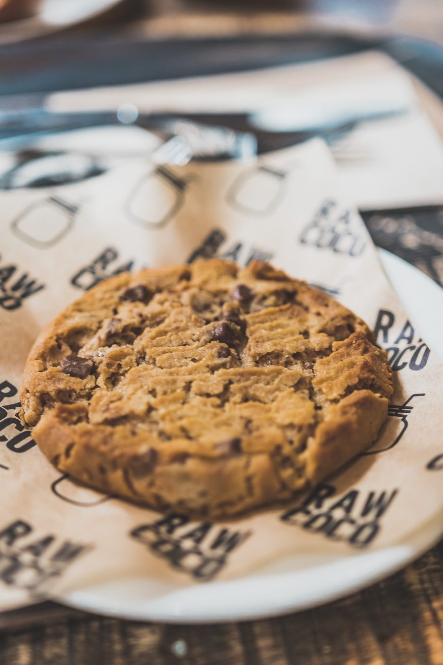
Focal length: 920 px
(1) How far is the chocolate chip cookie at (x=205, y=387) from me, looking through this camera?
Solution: roughly 24.3 cm
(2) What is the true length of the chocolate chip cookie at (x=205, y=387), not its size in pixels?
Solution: roughly 9.9 cm
